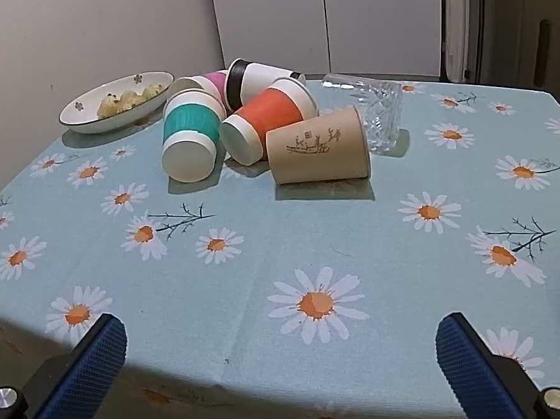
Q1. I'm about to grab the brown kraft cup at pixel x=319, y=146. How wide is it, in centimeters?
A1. 5.7 centimeters

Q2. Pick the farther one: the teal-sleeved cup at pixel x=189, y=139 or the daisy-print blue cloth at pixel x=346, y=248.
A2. the teal-sleeved cup

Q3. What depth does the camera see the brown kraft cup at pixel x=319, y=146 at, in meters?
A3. 0.328 meters

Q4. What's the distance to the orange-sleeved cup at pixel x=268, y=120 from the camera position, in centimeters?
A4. 38.3 centimeters

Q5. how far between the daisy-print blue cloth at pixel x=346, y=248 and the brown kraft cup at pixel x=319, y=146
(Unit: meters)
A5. 0.093 meters

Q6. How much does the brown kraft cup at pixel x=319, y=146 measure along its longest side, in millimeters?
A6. 88 millimeters

